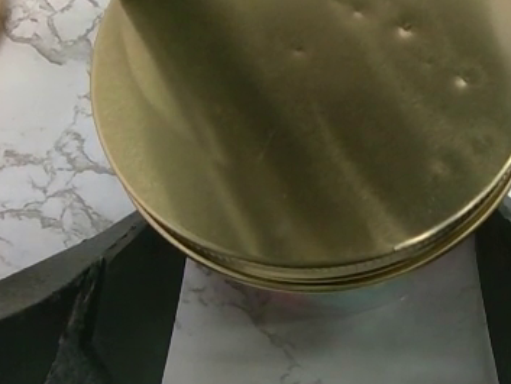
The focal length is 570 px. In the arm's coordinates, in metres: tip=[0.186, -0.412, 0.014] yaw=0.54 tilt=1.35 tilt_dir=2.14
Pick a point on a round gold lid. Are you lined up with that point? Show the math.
Round gold lid: pixel (319, 61)
Where the gripper would land if lowered straight down: (332, 200)
Error right in the image: about 0.005 m, after correcting for the viewing angle (in raw pixels, the point is left of the landing spot)
Error up in the image: about 0.005 m
Image right, in the arm's axes = (cos(yaw), sin(yaw)) = (cos(0.54), sin(0.54)) = (0.858, 0.514)
Image up, in the arm's axes = (-sin(yaw), cos(yaw)) = (-0.514, 0.858)
Move = error right * image right + error up * image up = 0.005 * (0.858, 0.514) + 0.005 * (-0.514, 0.858) = (0.002, 0.007) m
Goal = tip + move = (0.186, -0.412) + (0.002, 0.007) = (0.188, -0.405) m
Length of the move = sqrt(0.002^2 + 0.007^2) = 0.007 m
Lined up (within 0.02 m)? 0.007 < 0.02, so yes
